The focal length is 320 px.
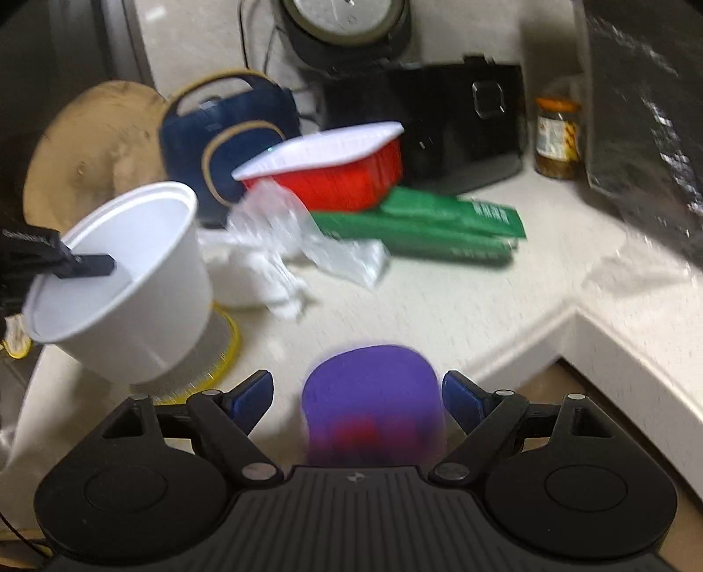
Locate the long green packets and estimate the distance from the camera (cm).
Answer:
[422, 225], 26.5 cm

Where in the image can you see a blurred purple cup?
(374, 401)

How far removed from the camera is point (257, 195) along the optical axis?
271 mm

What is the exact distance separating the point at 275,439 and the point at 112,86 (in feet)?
2.074

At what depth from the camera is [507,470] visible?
0.053m

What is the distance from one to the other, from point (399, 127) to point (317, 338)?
0.686 ft

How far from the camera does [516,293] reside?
23.5 cm

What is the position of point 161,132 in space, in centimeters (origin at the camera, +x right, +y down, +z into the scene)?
(-27.0, -22.7, 35.3)

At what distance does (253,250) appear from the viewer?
0.296 m

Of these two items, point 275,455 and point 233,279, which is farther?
point 233,279

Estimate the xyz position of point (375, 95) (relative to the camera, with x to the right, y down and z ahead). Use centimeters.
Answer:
(2.2, -23.3, 32.9)

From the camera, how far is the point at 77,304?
0.170m

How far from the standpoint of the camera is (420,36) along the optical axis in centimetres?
53.6

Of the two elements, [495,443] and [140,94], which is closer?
[495,443]

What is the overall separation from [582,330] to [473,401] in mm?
164

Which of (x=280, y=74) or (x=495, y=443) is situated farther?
(x=280, y=74)

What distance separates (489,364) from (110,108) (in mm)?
670

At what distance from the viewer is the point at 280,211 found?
0.879ft

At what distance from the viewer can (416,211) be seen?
30.8 centimetres

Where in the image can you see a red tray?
(343, 176)
